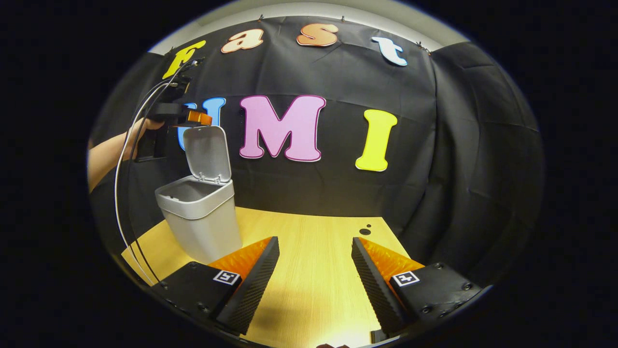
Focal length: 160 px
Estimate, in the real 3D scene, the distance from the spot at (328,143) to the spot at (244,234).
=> approximately 52.7 centimeters
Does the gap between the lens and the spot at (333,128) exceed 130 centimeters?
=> no
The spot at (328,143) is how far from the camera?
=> approximately 57.2 centimeters
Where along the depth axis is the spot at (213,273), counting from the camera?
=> approximately 6.1 centimeters
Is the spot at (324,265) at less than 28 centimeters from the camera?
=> no
